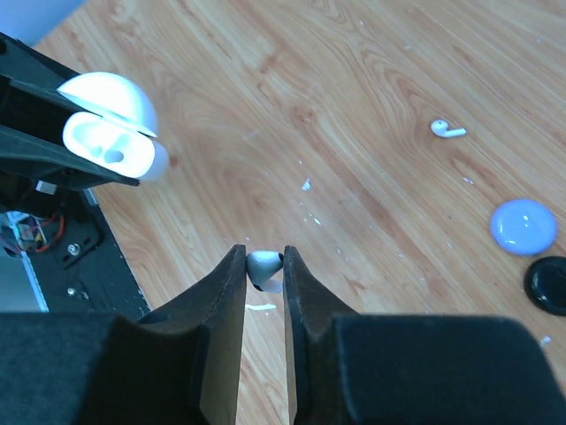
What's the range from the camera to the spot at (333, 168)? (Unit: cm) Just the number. 37.1
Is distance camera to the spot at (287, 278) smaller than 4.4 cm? nope
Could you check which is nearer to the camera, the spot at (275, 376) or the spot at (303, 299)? spot at (303, 299)
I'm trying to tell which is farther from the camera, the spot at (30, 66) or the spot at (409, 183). spot at (409, 183)
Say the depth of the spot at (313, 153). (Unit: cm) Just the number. 38.1
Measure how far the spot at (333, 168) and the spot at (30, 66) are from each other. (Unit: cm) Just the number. 27.3
